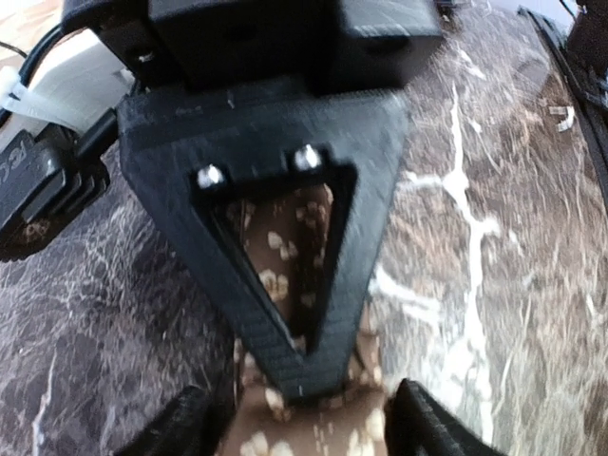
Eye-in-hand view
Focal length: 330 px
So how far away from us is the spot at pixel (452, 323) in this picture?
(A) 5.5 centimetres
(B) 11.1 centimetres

B

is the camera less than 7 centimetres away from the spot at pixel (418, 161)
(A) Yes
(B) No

B

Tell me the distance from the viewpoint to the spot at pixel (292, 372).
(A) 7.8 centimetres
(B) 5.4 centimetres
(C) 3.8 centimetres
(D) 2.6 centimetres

A

